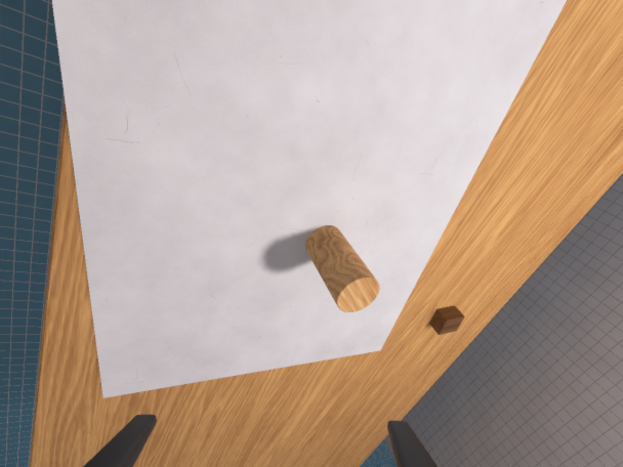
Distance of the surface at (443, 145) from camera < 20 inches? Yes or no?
yes

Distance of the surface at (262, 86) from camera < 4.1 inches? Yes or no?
no

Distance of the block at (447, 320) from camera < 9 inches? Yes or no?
no

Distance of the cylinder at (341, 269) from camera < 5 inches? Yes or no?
no

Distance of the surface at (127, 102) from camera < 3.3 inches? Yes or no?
no

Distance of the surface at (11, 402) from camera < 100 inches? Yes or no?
yes

